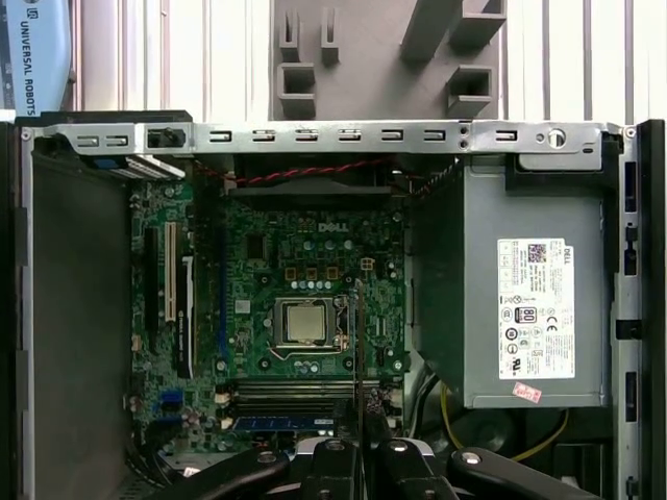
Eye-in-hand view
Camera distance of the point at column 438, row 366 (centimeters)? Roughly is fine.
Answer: 29 cm
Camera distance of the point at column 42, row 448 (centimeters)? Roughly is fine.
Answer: 24 cm
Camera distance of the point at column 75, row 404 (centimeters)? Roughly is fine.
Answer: 28 cm
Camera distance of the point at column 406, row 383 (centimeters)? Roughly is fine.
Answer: 37 cm
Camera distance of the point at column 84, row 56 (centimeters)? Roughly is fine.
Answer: 38 cm
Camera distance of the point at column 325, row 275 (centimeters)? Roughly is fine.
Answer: 37 cm
